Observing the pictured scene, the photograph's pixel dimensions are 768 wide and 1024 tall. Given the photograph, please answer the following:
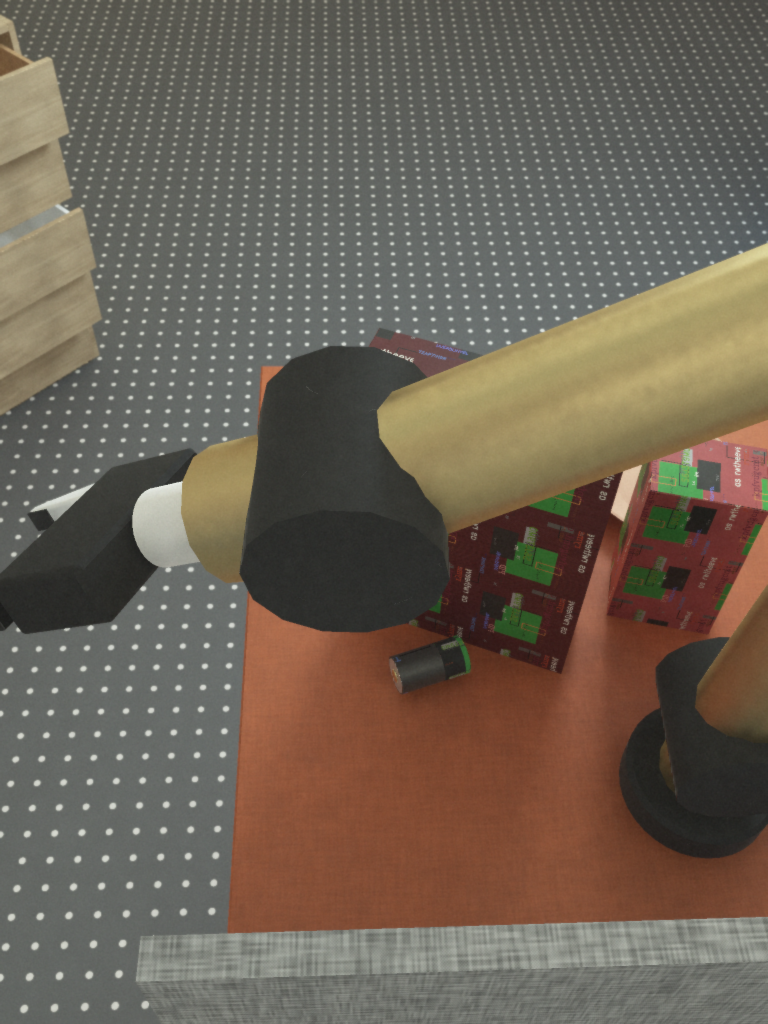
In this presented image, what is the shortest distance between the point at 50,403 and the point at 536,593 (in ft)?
5.71

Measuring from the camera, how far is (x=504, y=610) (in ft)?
2.70

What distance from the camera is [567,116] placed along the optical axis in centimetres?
310.1

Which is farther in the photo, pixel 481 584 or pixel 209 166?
pixel 209 166

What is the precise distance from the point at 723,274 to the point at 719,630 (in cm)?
55.8

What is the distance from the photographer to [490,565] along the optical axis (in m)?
0.79

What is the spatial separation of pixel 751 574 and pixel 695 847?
288mm

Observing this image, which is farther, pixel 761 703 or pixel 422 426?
pixel 761 703

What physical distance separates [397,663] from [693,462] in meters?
0.28

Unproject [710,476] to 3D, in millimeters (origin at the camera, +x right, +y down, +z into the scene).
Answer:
(251, -27, 780)

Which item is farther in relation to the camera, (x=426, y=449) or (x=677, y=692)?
(x=677, y=692)

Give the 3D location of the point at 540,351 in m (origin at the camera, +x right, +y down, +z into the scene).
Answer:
(0.064, -0.066, 0.414)

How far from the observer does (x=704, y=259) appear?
8.722 feet

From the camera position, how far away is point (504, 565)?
0.78 metres

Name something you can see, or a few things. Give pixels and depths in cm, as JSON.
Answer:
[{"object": "box", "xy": [688, 534], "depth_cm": 79.7}]

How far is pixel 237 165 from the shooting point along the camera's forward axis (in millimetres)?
2893

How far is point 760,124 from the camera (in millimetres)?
3095

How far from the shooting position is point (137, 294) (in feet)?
8.26
